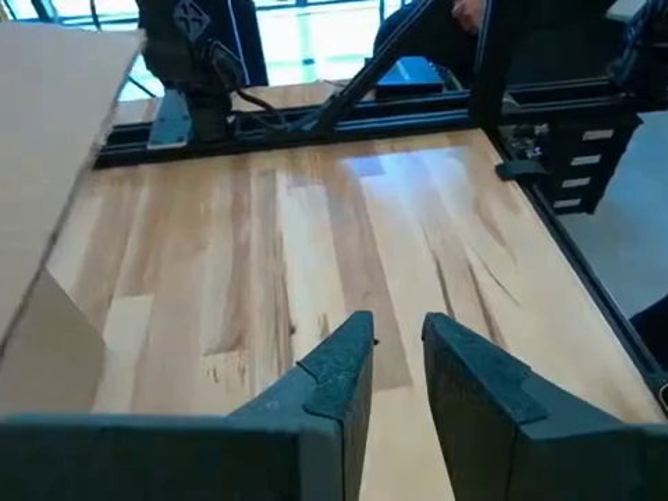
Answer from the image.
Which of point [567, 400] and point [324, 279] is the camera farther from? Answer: point [324, 279]
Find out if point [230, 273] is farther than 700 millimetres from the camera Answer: No.
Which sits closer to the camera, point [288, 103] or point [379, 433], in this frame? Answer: point [379, 433]
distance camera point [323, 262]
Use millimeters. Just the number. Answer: 453
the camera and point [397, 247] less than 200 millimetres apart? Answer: No.
